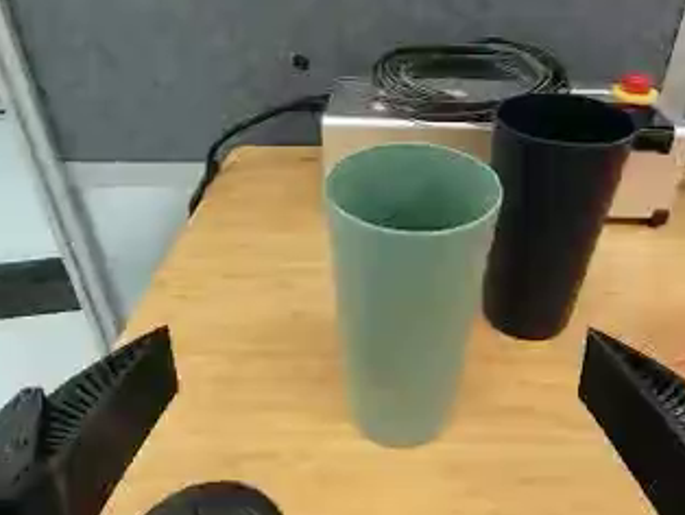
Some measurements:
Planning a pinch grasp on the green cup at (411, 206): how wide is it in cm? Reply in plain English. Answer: For the green cup at (411, 206), the width is 7.1 centimeters.
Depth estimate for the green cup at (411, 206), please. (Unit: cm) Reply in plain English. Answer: The green cup at (411, 206) is at a depth of 31.0 centimeters.
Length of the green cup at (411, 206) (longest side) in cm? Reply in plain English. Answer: Judging from the image, the green cup at (411, 206) is about 17.8 centimeters long.
